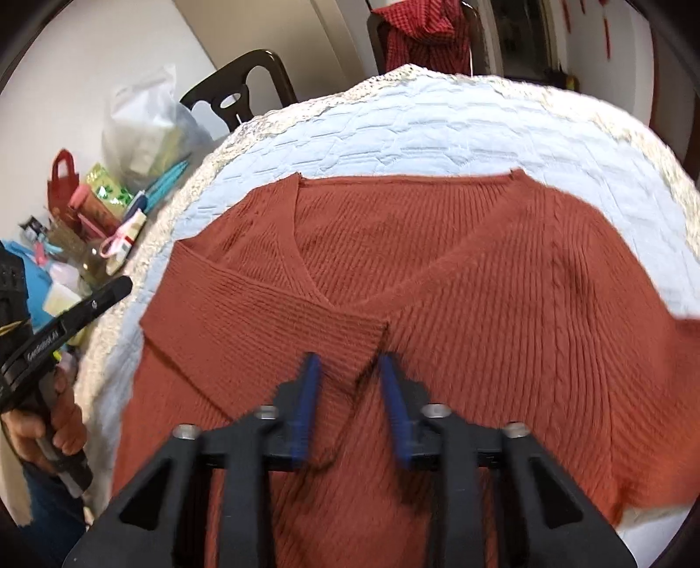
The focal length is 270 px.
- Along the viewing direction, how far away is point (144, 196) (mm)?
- 482 mm
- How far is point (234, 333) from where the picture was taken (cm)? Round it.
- 16 cm
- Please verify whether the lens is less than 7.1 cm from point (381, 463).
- no
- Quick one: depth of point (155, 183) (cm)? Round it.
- 57 cm
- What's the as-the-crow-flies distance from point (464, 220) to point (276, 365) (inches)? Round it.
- 5 in
